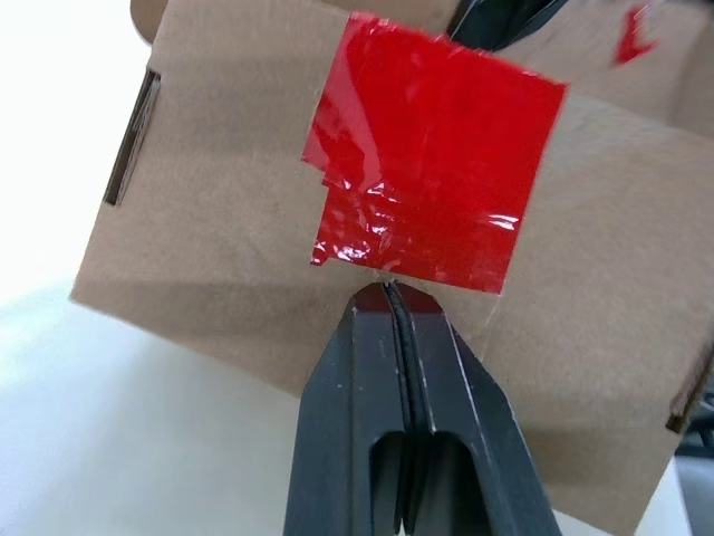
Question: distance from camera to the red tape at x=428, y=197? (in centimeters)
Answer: Roughly 9.8 cm.

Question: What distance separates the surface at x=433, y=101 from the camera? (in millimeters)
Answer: 96 mm, roughly.

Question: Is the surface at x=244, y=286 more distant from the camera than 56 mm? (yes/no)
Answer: yes

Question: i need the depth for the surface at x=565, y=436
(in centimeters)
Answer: Roughly 10.0 cm from the viewpoint.

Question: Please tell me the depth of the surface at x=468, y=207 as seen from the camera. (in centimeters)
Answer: Approximately 9.9 cm.

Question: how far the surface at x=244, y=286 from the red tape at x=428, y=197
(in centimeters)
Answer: Close to 4.8 cm.

